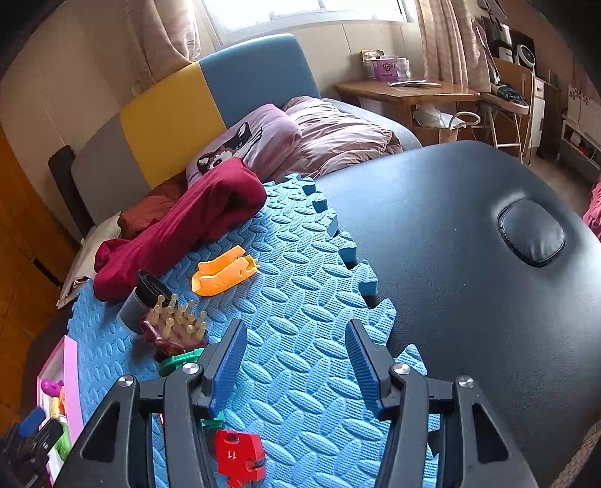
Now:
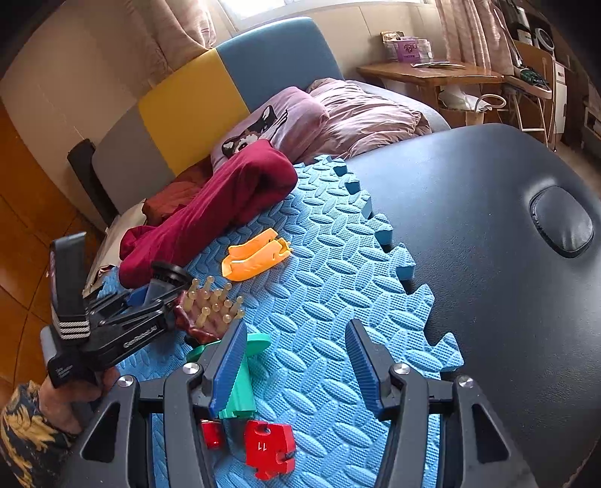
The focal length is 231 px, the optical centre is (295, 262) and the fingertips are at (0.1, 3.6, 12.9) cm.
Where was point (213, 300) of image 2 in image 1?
[177, 315]
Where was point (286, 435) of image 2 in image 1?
[254, 444]
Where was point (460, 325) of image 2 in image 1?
[423, 337]
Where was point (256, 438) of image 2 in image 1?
[226, 447]
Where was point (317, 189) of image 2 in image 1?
[285, 208]
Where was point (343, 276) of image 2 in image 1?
[307, 292]
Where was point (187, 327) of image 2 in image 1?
[154, 340]
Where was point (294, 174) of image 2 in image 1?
[263, 193]
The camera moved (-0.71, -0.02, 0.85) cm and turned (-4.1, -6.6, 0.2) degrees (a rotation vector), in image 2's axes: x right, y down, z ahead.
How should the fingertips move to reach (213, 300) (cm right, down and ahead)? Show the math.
Same point in image 1: (177, 315)
Lens distortion: too large to triangulate
Depth ≈ 18.6 cm
Right of the camera ≈ -7.0 cm
Down from the camera ≈ 3.3 cm
Offset = (right, down, depth) - fingertips = (-7.0, 3.3, 18.6) - (0.1, 3.6, 12.9) = (-7.1, -0.3, 5.7) cm
Between the fingers? no
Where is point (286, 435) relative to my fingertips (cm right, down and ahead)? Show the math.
Same point in image 1: (254, 444)
Lens distortion: too large to triangulate
Depth ≈ 12.1 cm
Right of the camera ≈ -0.6 cm
Down from the camera ≈ 11.5 cm
Offset = (right, down, depth) - fingertips = (-0.6, 11.5, 12.1) - (0.1, 3.6, 12.9) = (-0.7, 7.9, -0.8) cm
Between the fingers? no
